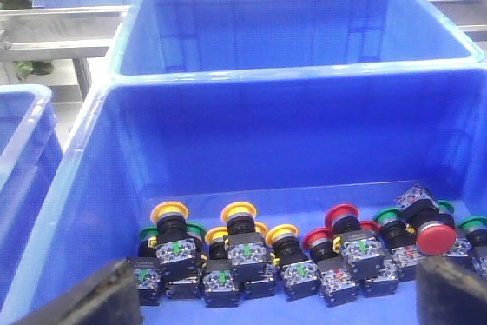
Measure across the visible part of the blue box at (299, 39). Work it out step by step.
Actual size ≈ 42.8 cm
Opposite edges: (117, 39), (468, 39)
Apparent size = 468 - 117 = 351 px
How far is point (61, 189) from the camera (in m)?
0.32
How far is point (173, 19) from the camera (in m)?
0.71
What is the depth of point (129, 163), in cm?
47.7
